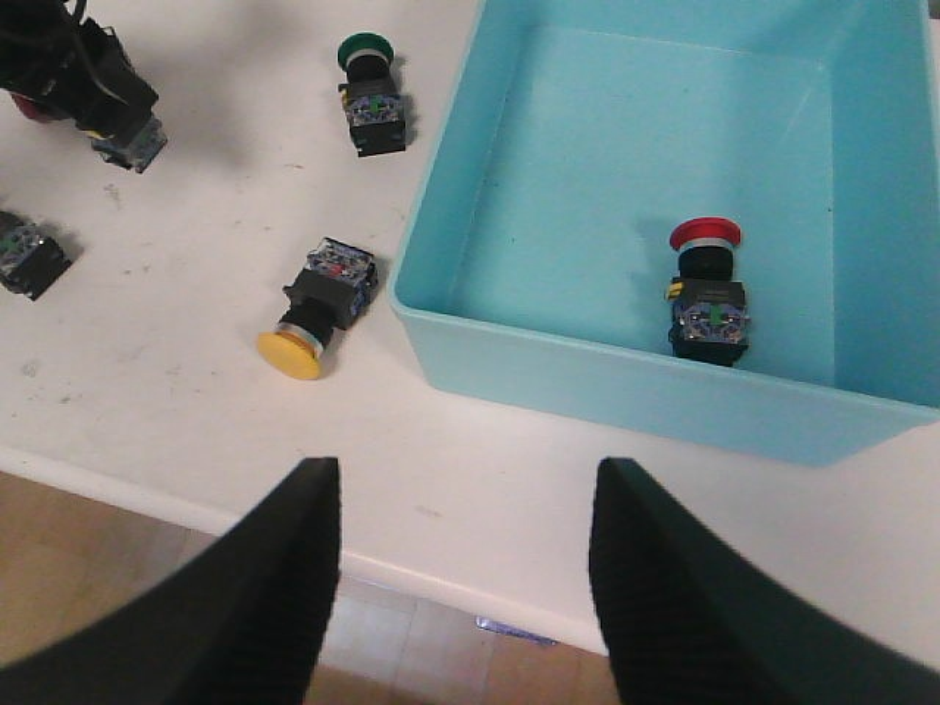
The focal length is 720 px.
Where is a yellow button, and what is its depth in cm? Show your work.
Pixel: (285, 351)
Opposite edges: (260, 335), (319, 374)
Apparent size = sqrt((319 - 260)^2 + (374 - 335)^2) = 71 px
Actual size ≈ 3.8 cm
Depth = focal length * actual size / apparent size = 720 * 3.8 / 71 = 38.5 cm
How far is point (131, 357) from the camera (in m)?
0.42
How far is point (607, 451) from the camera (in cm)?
39.5
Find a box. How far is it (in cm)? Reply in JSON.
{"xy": [608, 124], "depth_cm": 49.1}
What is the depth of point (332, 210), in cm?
46.9
